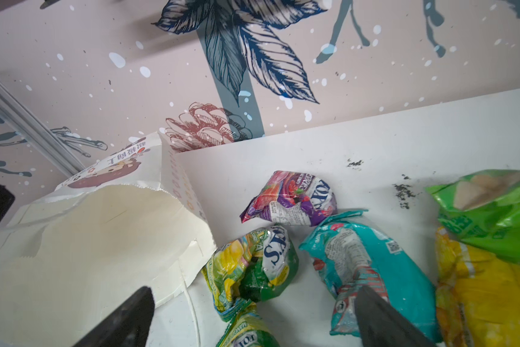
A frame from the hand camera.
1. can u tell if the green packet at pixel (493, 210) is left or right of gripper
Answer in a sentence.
Aligning the TCP with the green packet at pixel (493, 210) requires a shift to the right.
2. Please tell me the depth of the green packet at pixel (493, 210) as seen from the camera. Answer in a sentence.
The green packet at pixel (493, 210) sits 16.8 cm from the camera.
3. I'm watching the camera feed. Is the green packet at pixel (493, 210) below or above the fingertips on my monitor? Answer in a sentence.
The green packet at pixel (493, 210) appears above the fingertips in the photo.
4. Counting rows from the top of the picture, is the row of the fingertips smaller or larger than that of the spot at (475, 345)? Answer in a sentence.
The row number is smaller for the fingertips.
